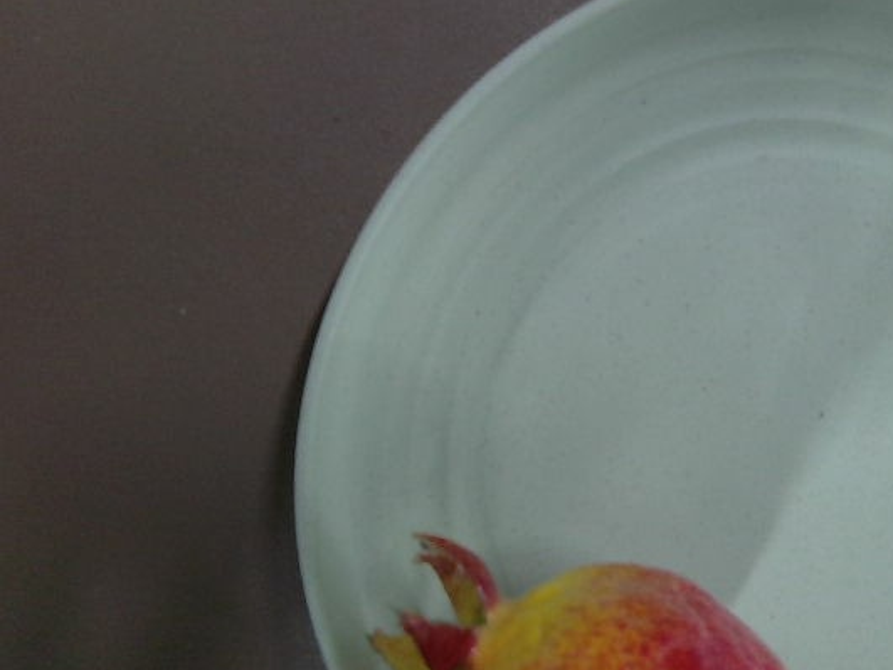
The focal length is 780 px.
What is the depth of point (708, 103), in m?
0.176
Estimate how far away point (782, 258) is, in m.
0.188
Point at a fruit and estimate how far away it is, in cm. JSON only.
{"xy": [614, 648], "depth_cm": 14.0}
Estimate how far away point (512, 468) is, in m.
0.185
